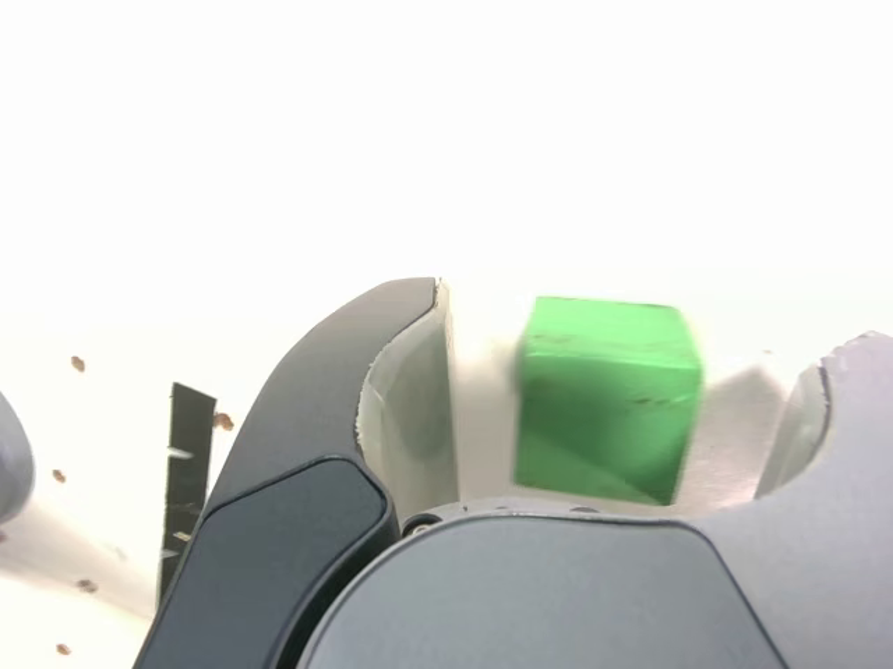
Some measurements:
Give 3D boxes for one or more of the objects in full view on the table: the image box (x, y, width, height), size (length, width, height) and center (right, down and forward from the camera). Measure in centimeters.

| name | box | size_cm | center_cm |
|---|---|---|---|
| green cube | [515, 297, 188, 208] | [4.0, 4.0, 4.1] | [4.1, 1.4, 14.9] |

